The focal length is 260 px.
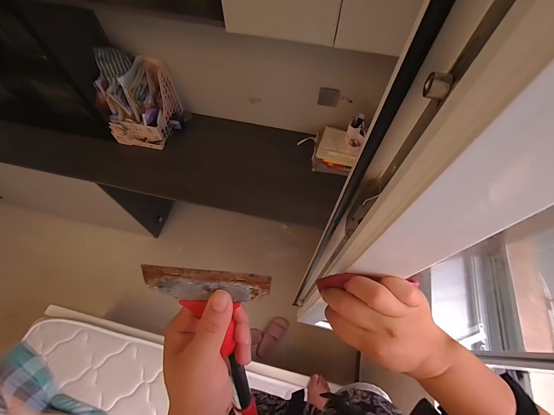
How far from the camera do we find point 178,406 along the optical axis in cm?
20.2

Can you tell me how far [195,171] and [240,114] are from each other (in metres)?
0.502

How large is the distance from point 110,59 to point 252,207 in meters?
1.113

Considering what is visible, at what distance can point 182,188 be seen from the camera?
1785mm

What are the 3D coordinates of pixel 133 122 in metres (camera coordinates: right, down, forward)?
(-0.693, -0.410, 1.263)

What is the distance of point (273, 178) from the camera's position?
5.893ft

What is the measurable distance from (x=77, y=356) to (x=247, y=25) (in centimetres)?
144.8

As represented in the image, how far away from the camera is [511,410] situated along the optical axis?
23.3 cm

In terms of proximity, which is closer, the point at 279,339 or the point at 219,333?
the point at 219,333

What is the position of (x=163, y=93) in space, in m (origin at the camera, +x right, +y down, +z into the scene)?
(-0.541, -0.545, 1.249)

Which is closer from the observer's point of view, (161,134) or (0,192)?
(161,134)

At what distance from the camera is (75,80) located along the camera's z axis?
1.042 meters

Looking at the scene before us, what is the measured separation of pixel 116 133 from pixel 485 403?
1518 millimetres

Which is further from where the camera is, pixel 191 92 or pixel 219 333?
pixel 191 92

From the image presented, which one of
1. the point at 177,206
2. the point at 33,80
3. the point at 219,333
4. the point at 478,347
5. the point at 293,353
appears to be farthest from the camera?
the point at 177,206

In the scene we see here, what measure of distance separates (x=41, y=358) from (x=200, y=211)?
1077mm

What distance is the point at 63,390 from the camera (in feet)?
3.506

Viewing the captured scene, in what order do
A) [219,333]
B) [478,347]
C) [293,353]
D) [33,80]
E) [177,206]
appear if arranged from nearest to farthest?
[219,333] → [478,347] → [33,80] → [293,353] → [177,206]

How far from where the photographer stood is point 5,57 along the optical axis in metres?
1.109

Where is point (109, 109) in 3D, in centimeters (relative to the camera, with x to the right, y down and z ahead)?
(-77.5, -45.5, 120.9)

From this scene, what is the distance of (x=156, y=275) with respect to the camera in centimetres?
19.6

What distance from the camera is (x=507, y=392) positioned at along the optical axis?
0.243 meters

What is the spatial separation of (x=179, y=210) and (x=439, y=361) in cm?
182.4
